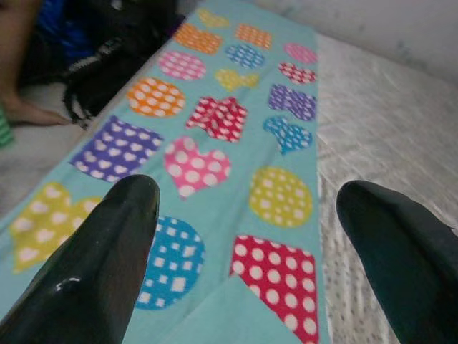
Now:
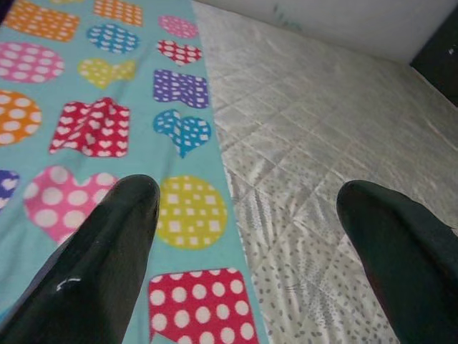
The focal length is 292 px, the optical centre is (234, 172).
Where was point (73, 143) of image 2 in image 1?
[202, 124]
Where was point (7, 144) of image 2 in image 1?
[160, 117]
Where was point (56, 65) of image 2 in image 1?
[200, 70]
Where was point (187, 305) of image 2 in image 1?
[263, 264]
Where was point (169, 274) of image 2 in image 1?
[253, 237]
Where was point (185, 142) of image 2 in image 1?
[287, 143]
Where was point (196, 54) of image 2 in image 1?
[311, 76]
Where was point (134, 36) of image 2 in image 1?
[261, 57]
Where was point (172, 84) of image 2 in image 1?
[285, 97]
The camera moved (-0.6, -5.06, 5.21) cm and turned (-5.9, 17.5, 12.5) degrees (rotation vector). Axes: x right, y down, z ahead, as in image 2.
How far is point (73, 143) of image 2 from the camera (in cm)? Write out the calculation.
Match in image 1: (202, 124)
Lens distortion: small
Corrected for the turn = (202, 124) rotated by (5.9, -17.5, -12.5) degrees = (89, 106)
Disparity in y = 106 − 143 = -37 px
Pixels from centre = 106 − 172 = -66 px
Depth = (focal length × move down − pixels from centre × move ahead) / disparity = (292 × (-5.06) − (-66) × 5.21) / (-37) = (-1477.52 − (-343.86)) / (-37) = -1133.66 / (-37) = 30.6 cm
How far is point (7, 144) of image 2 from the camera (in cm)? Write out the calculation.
Match in image 1: (160, 117)
Lens distortion: small
Corrected for the turn = (160, 117) rotated by (5.9, -17.5, -12.5) degrees = (34, 106)
Disparity in y = 106 − 144 = -38 px
Pixels from centre = 106 − 172 = -66 px
Depth = (focal length × move down − pixels from centre × move ahead) / disparity = (292 × (-5.06) − (-66) × 5.21) / (-38) = (-1477.52 − (-343.86)) / (-38) = -1133.66 / (-38) = 29.8 cm
